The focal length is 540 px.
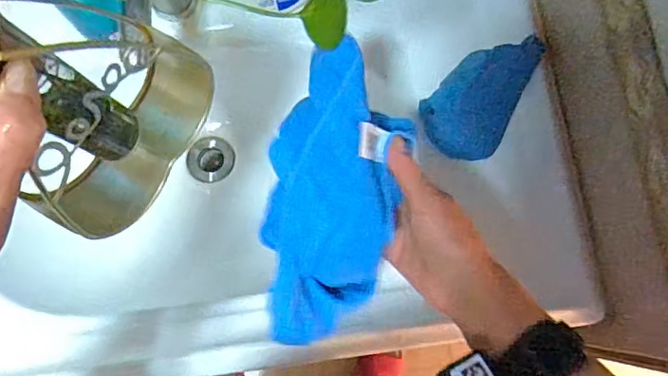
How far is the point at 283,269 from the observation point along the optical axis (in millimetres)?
418

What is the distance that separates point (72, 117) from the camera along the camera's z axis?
26.9 centimetres

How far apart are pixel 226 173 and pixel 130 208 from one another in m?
0.351

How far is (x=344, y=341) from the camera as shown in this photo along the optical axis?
0.530 m

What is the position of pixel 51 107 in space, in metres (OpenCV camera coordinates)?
(-0.136, -0.039, 0.258)

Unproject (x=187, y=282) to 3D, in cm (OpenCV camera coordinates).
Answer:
(-18.9, 12.1, 69.0)

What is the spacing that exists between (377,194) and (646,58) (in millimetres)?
251

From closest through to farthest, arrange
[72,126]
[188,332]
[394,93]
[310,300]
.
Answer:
1. [72,126]
2. [310,300]
3. [188,332]
4. [394,93]

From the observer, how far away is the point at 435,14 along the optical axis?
61.6 cm

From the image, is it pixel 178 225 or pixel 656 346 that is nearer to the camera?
pixel 656 346

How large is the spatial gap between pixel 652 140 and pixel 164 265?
557mm

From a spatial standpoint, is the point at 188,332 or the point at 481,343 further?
the point at 188,332

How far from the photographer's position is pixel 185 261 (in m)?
0.698

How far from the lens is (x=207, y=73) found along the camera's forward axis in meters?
0.381

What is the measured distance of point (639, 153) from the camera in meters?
0.456

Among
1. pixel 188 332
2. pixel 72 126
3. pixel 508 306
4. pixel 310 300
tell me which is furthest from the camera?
pixel 188 332

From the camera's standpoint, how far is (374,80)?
606 millimetres

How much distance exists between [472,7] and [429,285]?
356 mm

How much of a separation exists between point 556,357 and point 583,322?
0.658 feet

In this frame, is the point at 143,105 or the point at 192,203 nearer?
the point at 143,105

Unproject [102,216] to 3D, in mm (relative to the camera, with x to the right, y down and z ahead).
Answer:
(-161, 19, 372)

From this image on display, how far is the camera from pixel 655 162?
1.435ft

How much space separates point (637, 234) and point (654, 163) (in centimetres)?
6.7
